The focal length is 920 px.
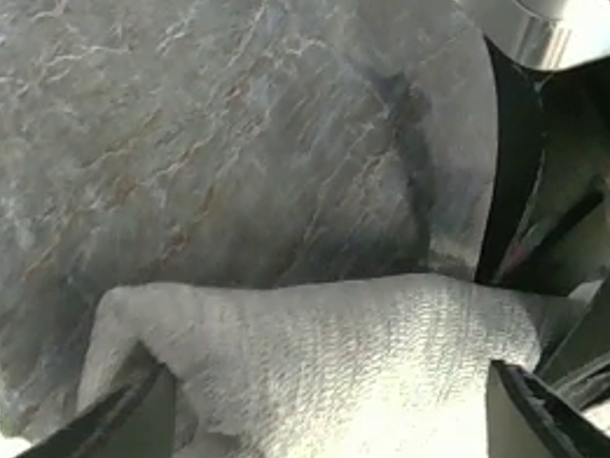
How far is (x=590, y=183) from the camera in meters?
0.222

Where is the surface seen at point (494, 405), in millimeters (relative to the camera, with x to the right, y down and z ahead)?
(29, 27, 140)

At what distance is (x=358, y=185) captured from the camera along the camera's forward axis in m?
0.245

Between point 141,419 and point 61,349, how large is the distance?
6.8 cm

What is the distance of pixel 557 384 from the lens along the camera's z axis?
22.5 cm

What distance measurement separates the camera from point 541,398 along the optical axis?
4.94 inches

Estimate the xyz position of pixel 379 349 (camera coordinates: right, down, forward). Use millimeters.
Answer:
(16, 26, 199)

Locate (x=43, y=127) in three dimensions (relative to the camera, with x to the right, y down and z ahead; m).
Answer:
(-0.050, -0.019, 0.179)

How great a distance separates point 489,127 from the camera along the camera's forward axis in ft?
0.938

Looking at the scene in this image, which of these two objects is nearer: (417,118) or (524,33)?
(524,33)

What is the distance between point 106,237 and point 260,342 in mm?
39

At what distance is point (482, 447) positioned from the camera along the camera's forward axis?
0.740 ft

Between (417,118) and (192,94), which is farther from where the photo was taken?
(417,118)

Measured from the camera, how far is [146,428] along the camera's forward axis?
127 millimetres

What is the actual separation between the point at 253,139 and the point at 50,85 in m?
0.054

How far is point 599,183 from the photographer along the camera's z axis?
0.732ft

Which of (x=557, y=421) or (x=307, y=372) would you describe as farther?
(x=307, y=372)

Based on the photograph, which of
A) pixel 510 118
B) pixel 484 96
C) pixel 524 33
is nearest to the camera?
pixel 524 33

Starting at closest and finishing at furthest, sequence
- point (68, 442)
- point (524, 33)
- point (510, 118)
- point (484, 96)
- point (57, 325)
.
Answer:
point (68, 442) → point (524, 33) → point (57, 325) → point (510, 118) → point (484, 96)

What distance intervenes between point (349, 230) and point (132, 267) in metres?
0.069

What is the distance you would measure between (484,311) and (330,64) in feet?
0.239

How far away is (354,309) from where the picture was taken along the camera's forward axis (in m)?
0.202
